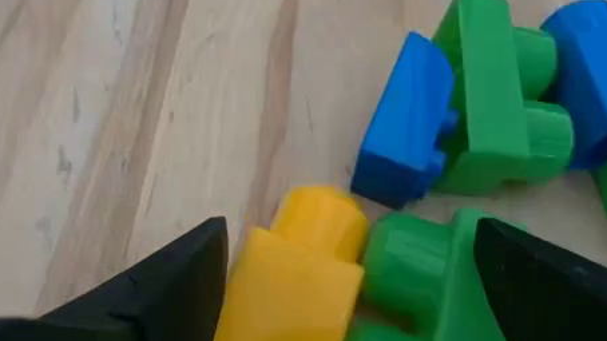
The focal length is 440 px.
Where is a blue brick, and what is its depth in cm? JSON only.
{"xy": [405, 121], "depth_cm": 11.5}
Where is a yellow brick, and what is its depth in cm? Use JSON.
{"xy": [288, 281], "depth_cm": 9.8}
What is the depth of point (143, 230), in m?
0.131
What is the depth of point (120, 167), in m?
0.140
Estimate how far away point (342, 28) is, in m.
0.168
